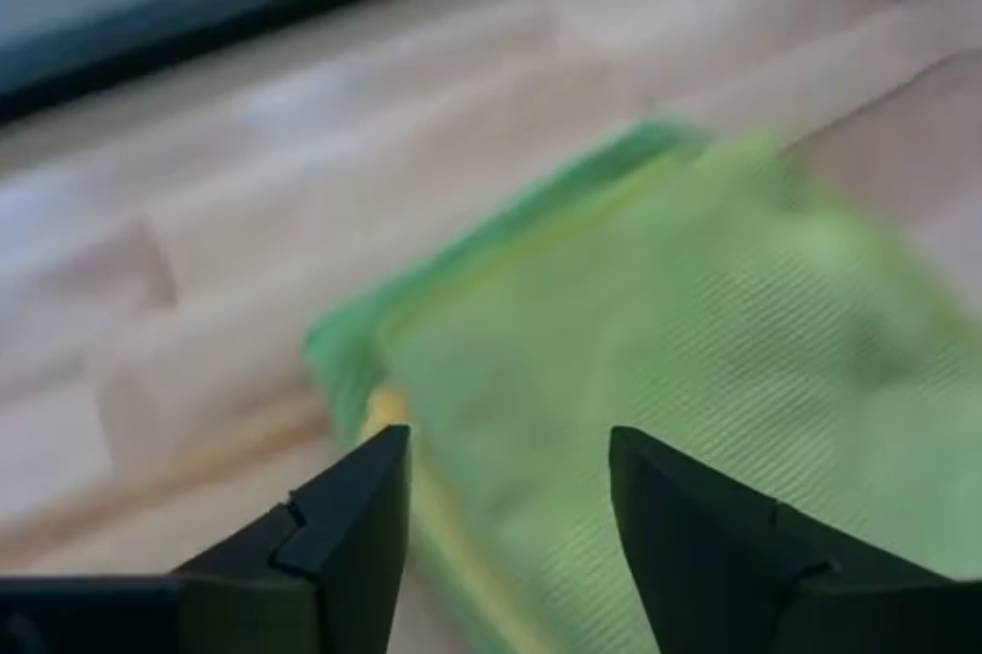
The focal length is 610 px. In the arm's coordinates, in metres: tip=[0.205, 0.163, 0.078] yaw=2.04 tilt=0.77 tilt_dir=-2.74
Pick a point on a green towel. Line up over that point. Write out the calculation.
Green towel: pixel (696, 379)
Going straight down, the gripper lands at: (488, 492)
Gap right in the picture ≈ 0.052 m
Gap up in the picture ≈ 0.027 m
Picture right, in the arm's axes = (cos(yaw), sin(yaw)) = (cos(2.04), sin(2.04)) = (-0.452, 0.892)
Picture up, in the arm's axes = (-sin(yaw), cos(yaw)) = (-0.892, -0.452)
Move = gap right × picture right + gap up × picture up = 0.052 × (-0.452, 0.892) + 0.027 × (-0.892, -0.452) = (-0.048, 0.034) m
Target = tip + move = (0.205, 0.163) + (-0.048, 0.034) = (0.157, 0.197) m
Length of the move = √((-0.048)² + 0.034²) = 0.059 m
Lined up to begin with (within 0.02 m)? 0.059 ≥ 0.02, so no
